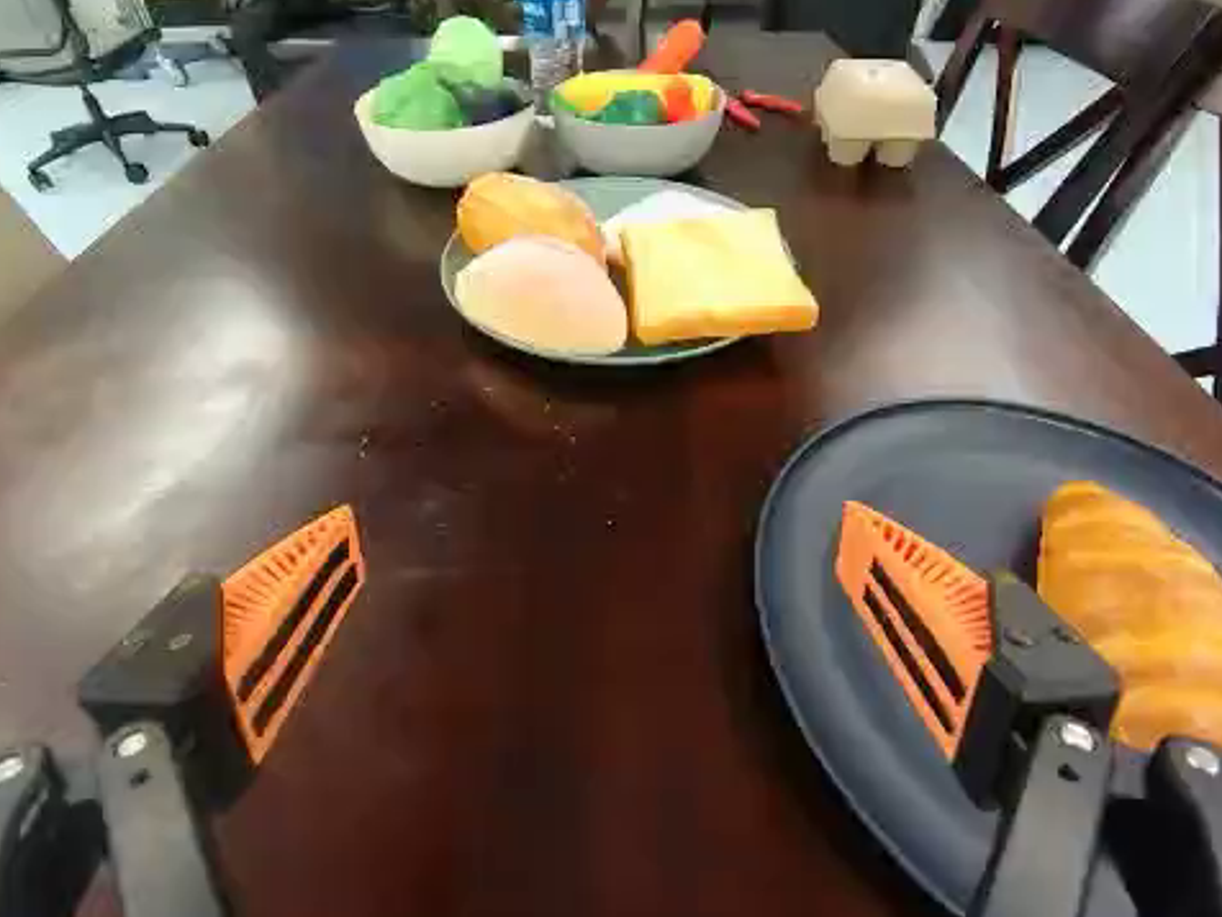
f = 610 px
If fog creeps into the image from the bottom edge, which of the pale bun or the croissant is swallowed first? Answer: The croissant
Using a camera frame where z increases straight out from the lens, is the z value of the croissant smaller than that of the pale bun? Answer: Yes
To get the croissant sharp after focusing on the pale bun, would the focus have to move closer in? Answer: Yes
If this photo were mirrored top-to-bottom, would the pale bun appear on the right or left of the croissant? Answer: Left
Using pixel coordinates with the origin at the top-left corner, does the croissant have a larger x value than the pale bun? Answer: Yes
